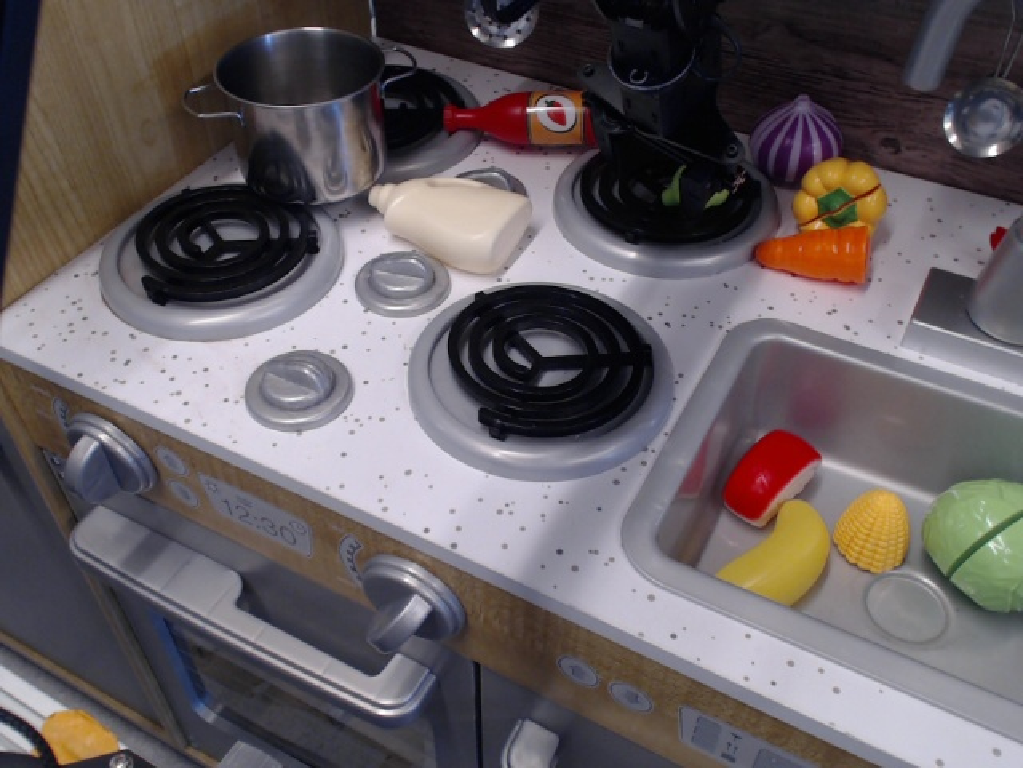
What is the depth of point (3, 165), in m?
0.164
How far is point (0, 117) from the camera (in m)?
0.160
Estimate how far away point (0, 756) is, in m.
0.265
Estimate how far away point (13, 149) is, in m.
0.164
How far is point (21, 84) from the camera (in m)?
0.161
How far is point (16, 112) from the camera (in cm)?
16.2
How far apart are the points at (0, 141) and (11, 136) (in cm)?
0.2
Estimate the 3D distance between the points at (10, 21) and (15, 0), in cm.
0.3
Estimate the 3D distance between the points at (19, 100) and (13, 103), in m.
0.001
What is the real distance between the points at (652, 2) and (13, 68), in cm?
29.0
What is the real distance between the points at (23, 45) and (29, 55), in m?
0.002
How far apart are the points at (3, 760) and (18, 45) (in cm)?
19.8
